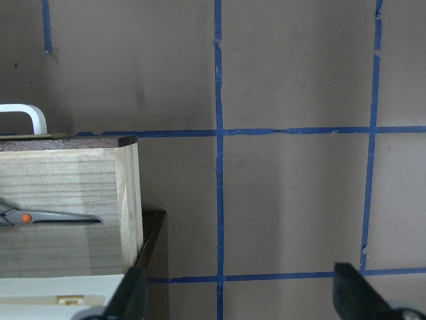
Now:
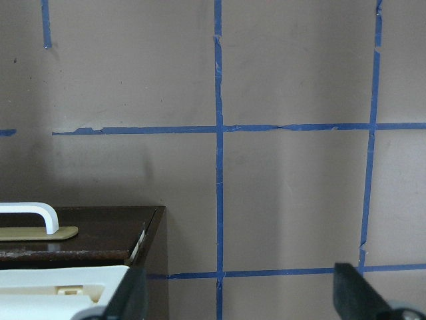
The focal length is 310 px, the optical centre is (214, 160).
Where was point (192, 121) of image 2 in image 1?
[192, 124]
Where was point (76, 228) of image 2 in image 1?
moved
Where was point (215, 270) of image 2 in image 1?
[216, 274]
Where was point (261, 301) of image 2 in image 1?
[261, 305]
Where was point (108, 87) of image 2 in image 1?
[108, 91]
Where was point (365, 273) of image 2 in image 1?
[365, 277]
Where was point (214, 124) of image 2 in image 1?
[214, 128]
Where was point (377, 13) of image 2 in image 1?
[376, 17]
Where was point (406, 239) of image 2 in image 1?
[407, 242]
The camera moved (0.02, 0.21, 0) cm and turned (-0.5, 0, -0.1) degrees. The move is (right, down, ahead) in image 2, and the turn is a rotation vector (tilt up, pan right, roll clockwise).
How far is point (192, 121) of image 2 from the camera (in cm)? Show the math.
Same point in image 1: (192, 124)
Lens distortion: small
Without the rotation = (192, 124) rotated by (0.5, 0, 0.1) degrees = (192, 121)
Parallax in x = 192 - 192 = 0 px, too small to triangulate
Depth by eye ≈ 46.5 cm
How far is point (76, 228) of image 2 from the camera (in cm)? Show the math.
Same point in image 1: it moved, so can't triangulate
Depth by eye ≈ 37.7 cm
